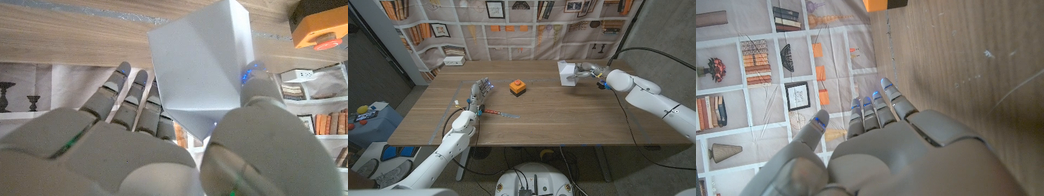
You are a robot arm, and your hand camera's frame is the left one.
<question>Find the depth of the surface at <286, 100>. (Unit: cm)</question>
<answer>~82.5 cm</answer>
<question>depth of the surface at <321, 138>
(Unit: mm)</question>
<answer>~842 mm</answer>
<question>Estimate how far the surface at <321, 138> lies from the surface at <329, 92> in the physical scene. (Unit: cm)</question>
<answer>~21.3 cm</answer>
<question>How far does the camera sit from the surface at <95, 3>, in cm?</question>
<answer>~24.9 cm</answer>
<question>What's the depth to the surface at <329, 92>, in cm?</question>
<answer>~84.4 cm</answer>
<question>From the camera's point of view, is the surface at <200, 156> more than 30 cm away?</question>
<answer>yes</answer>
